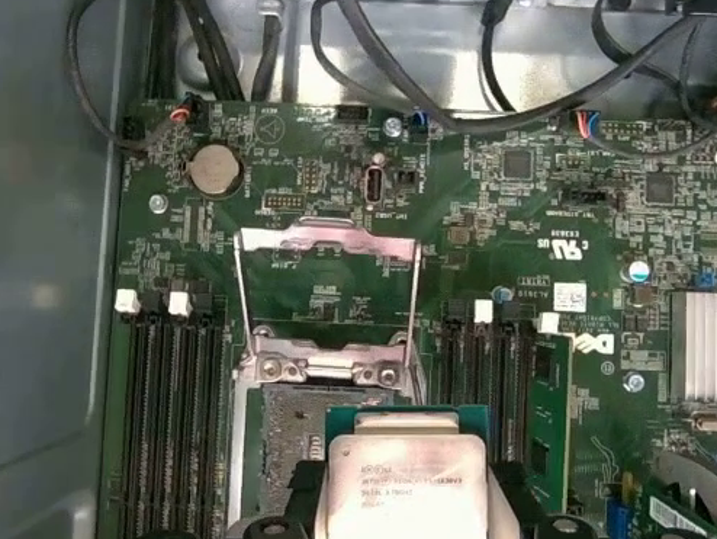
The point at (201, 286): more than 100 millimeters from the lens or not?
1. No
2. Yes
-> 2
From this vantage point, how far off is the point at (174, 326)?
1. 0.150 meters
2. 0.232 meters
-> 2
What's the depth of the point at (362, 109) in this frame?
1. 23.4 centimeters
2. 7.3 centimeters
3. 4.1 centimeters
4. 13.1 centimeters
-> 1
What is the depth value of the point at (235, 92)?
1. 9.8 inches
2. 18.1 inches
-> 1
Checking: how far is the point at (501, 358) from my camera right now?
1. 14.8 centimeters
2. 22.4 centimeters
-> 2
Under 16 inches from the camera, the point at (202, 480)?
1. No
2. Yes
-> 2
